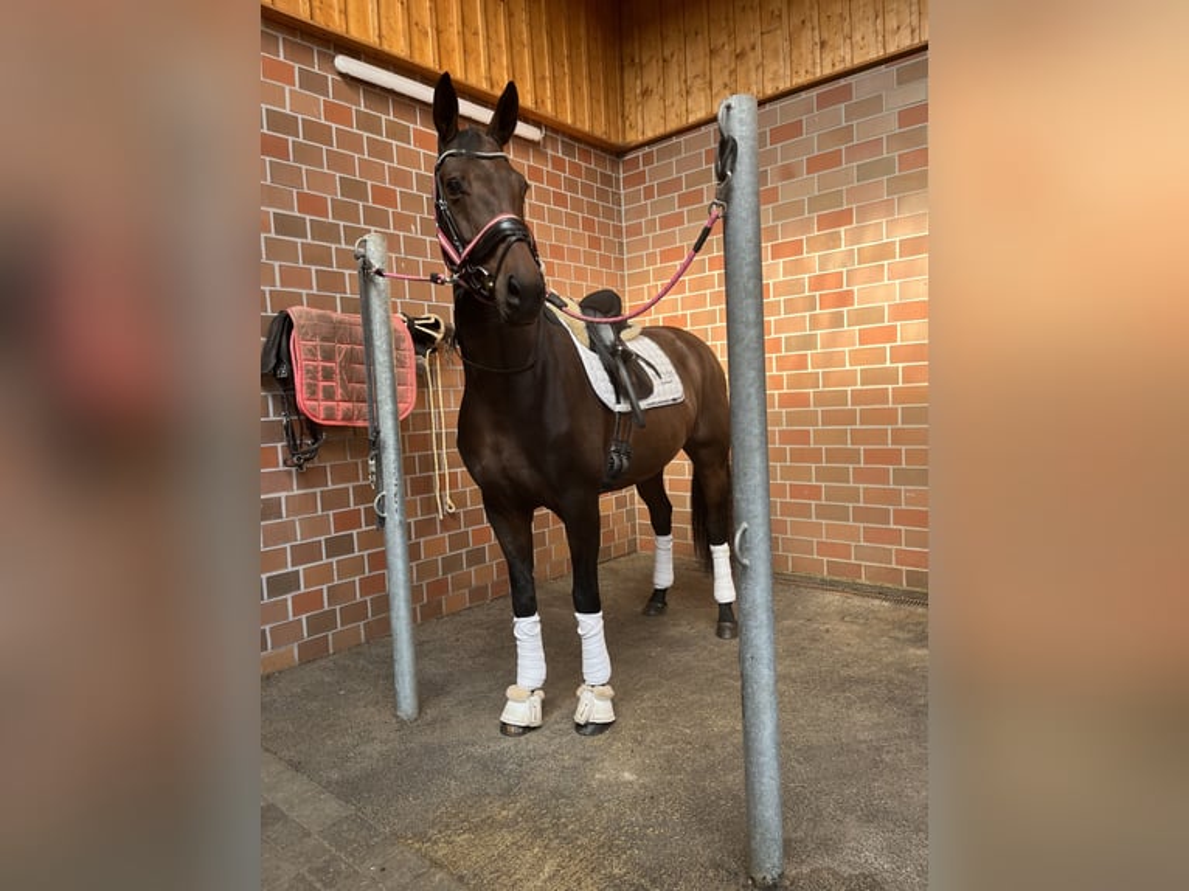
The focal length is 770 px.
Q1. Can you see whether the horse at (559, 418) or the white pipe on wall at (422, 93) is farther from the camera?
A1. white pipe on wall

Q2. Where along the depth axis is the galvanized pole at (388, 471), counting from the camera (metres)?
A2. 2.76

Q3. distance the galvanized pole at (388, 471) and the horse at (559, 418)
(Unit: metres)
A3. 0.68

